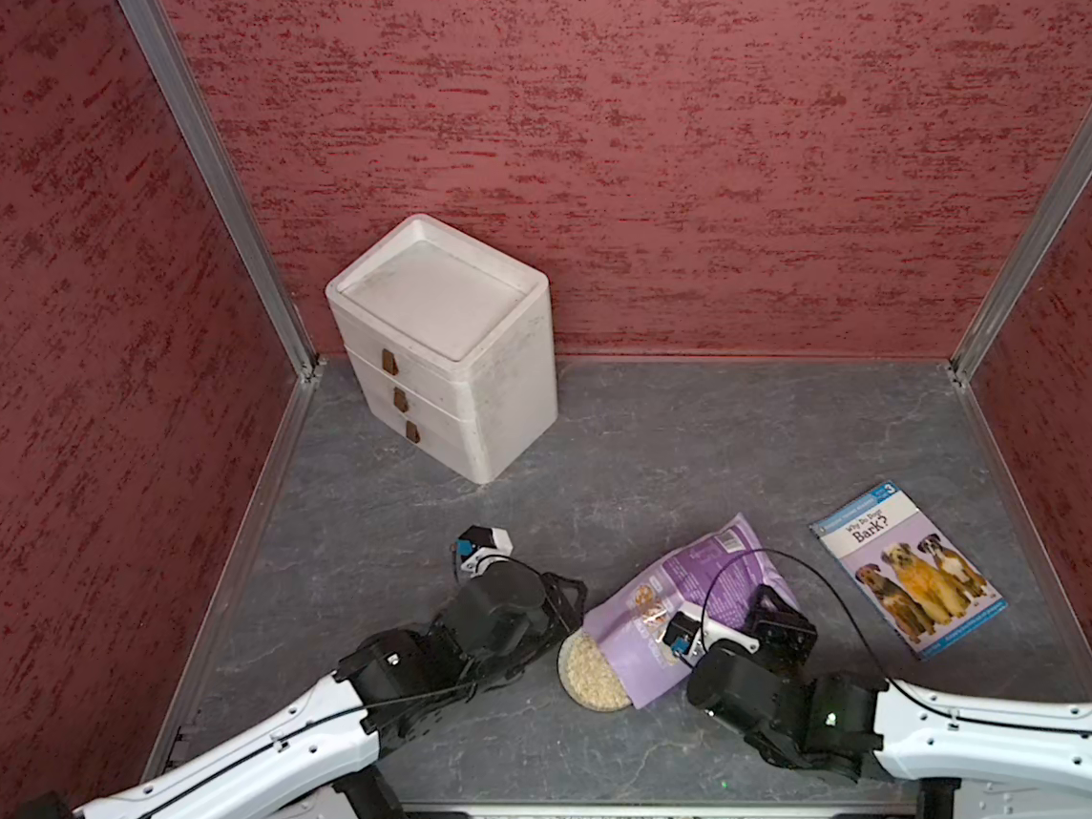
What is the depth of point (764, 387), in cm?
120.2
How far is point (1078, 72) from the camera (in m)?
0.882
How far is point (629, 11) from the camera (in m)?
0.821
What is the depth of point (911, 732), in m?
0.532
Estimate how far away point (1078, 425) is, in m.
0.983
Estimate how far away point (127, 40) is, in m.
0.813
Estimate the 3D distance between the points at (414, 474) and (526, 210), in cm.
43.8
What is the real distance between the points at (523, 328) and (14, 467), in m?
0.554
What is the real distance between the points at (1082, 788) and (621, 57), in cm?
86.2
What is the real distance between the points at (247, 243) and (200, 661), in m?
0.604
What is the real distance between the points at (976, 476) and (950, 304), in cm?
30.2
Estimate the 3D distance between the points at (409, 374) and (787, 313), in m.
0.643
